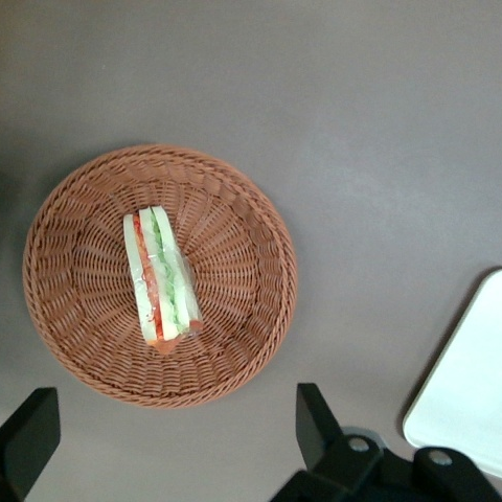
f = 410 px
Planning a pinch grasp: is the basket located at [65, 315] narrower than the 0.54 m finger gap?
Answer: Yes.
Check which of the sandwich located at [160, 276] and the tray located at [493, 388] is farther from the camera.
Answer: The tray is farther.
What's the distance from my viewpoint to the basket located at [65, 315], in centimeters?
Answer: 46.8 cm from the camera.
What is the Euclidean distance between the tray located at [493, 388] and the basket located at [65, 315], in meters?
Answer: About 0.552 m.
